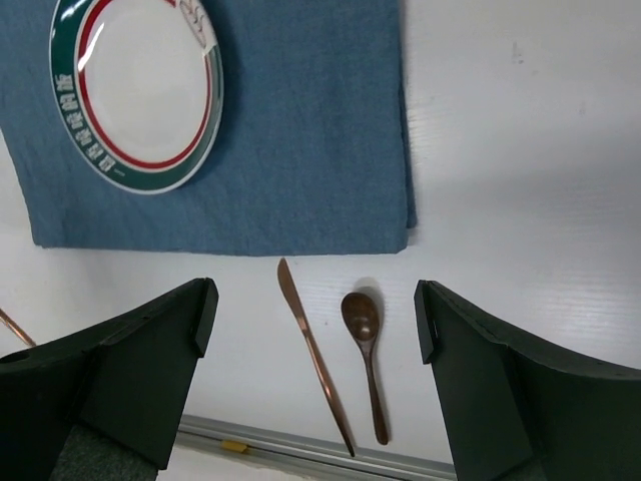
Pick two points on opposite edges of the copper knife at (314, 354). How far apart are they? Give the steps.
True span ≈ 20.7 cm
Edges: (279, 264), (353, 456)
Span in pixels = √((353 − 279)² + (456 − 264)²) = 206 px
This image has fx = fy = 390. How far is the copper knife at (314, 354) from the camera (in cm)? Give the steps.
Depth = focal length × true span ÷ span in pixels = 390 × 20.7 ÷ 206 = 39.2 cm
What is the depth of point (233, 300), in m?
0.399
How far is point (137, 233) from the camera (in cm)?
41.3
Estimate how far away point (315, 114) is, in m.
0.306
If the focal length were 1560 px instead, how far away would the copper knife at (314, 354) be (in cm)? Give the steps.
Depth = focal length × true span ÷ span in pixels = 1560 × 20.7 ÷ 206 = 156.8 cm
